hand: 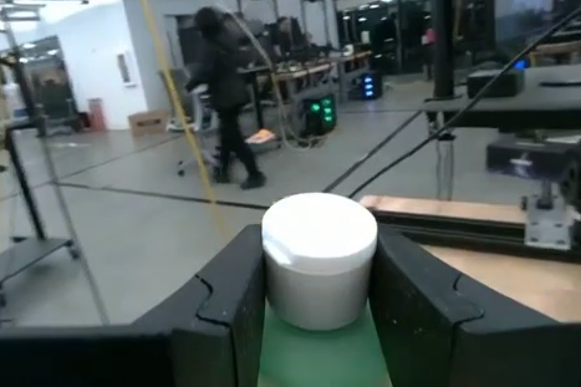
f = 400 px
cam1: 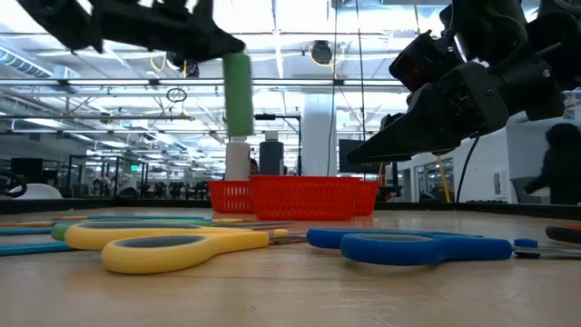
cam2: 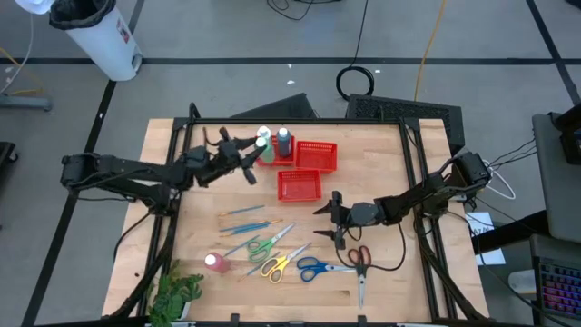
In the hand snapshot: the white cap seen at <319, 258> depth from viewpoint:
8.2 centimeters
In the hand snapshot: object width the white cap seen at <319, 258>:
2.2 centimeters
